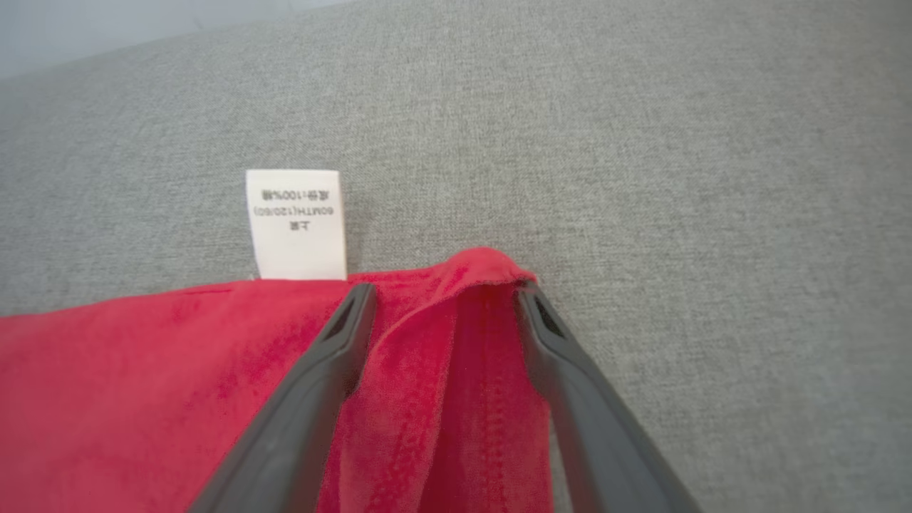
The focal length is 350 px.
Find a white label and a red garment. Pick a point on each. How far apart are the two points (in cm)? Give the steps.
White label: pixel (293, 194), depth ≈ 10.0 cm
Red garment: pixel (140, 376), depth ≈ 10.9 cm
Difference in the image plane ≈ 7.8 cm
Depth difference = 10.9 − 10.0 = 0.9 cm
Straight-line distance = √(difference in the image plane² + depth difference²) = √(7.8² + 0.9²) = 7.9 cm
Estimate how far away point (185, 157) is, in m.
0.15
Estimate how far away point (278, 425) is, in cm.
6.5
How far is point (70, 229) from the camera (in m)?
0.14
